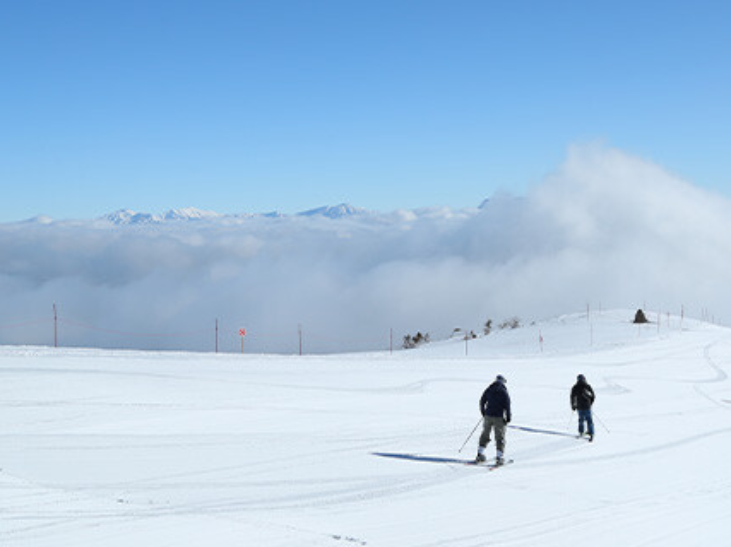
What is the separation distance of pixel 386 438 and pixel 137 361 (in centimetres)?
1608

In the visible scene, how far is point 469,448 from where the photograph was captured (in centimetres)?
1911

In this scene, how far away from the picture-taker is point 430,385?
31599 millimetres

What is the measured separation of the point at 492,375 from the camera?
3595cm

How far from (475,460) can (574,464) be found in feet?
7.83

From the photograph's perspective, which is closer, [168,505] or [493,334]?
[168,505]

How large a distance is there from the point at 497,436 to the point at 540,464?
149cm

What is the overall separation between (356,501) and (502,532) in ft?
9.73

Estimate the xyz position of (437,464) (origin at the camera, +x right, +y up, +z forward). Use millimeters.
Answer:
(1643, -4318, 17109)

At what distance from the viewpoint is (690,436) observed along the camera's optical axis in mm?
21996

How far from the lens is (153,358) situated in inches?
1365

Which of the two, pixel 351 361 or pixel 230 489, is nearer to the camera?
pixel 230 489

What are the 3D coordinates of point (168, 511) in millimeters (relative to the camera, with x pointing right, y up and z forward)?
(-3188, -3904, 12750)

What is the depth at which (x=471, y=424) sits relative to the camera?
2277cm

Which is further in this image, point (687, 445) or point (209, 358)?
point (209, 358)

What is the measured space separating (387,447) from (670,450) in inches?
300

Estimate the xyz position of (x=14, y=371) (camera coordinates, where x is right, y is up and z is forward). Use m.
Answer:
(-11.90, -3.36, 27.10)

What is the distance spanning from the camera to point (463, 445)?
19.0 meters

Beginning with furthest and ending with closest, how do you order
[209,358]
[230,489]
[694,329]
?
[694,329]
[209,358]
[230,489]

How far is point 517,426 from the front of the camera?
74.6ft

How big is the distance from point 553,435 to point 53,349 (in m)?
24.1

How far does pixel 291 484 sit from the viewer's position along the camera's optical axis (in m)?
14.9

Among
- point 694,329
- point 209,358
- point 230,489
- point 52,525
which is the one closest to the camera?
point 52,525
